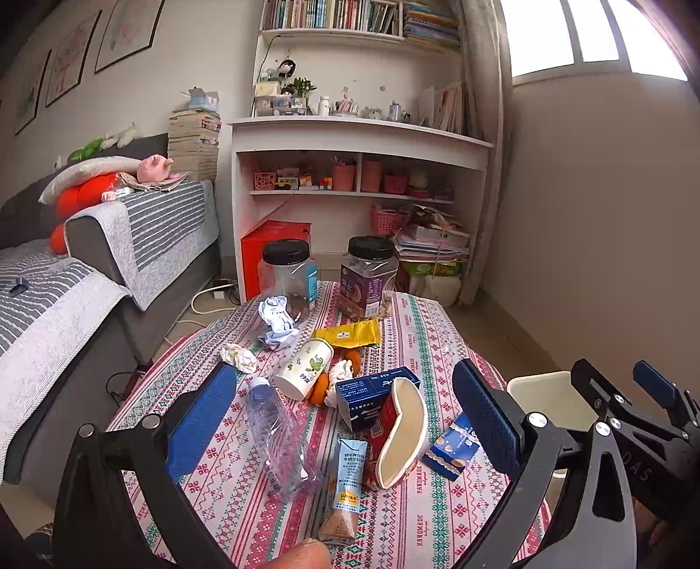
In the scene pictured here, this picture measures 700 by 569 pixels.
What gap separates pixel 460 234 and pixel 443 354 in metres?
0.735

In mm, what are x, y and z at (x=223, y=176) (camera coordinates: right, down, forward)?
(-601, -562, 1160)

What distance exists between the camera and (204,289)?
1.143 metres

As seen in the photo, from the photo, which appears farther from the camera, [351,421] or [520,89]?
[520,89]

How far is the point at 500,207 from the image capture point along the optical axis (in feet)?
3.344

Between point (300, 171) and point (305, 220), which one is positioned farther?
point (305, 220)

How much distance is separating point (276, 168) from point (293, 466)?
1.205 metres

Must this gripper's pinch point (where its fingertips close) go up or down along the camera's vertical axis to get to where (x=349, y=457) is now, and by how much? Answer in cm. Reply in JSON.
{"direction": "down", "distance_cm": 14.1}

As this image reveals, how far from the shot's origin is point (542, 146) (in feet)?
2.272

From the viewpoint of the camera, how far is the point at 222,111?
39.62 inches

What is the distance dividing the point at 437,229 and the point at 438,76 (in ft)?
2.958

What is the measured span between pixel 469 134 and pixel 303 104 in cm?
77.1

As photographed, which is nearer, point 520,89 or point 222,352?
point 222,352

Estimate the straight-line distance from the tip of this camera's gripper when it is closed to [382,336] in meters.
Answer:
0.406

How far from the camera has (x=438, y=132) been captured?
0.783 metres

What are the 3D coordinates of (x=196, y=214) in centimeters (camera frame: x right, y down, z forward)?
(-60.9, -30.9, 95.5)

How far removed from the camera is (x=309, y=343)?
397 millimetres

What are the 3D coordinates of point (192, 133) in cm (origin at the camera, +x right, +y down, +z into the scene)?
(-64.1, -65.8, 85.9)

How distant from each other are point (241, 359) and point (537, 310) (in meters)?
0.961

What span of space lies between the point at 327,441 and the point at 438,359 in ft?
0.841

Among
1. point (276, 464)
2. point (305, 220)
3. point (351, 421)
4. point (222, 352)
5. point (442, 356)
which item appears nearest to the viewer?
point (276, 464)

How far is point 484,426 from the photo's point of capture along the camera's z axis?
7.6 cm

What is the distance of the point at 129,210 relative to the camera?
0.541 m

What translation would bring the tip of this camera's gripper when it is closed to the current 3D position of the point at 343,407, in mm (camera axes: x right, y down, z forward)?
(-1, 120, 201)

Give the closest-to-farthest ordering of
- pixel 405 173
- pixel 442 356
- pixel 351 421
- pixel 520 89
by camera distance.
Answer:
pixel 351 421 < pixel 442 356 < pixel 520 89 < pixel 405 173

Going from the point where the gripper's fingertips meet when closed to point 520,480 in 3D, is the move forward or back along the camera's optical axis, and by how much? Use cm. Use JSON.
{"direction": "back", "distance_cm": 8.8}

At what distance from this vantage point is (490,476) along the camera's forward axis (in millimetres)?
251
